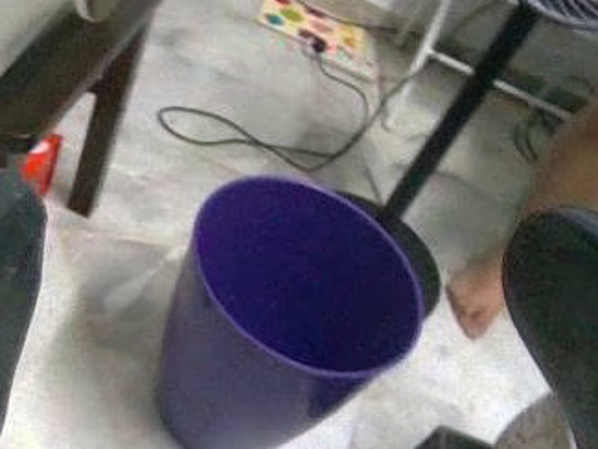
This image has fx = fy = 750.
1. Is the spot at pixel <37, 431> nearer to the camera than the spot at pixel <350, 418>, or the other way round?
The spot at pixel <37, 431>.
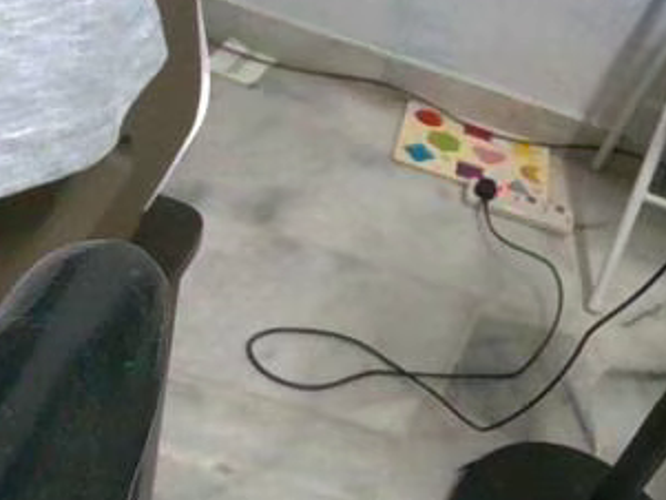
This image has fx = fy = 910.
2. Is the spot at pixel <388, 481> nearer to the camera than the spot at pixel <633, 476>, or the other way round?
The spot at pixel <633, 476>.
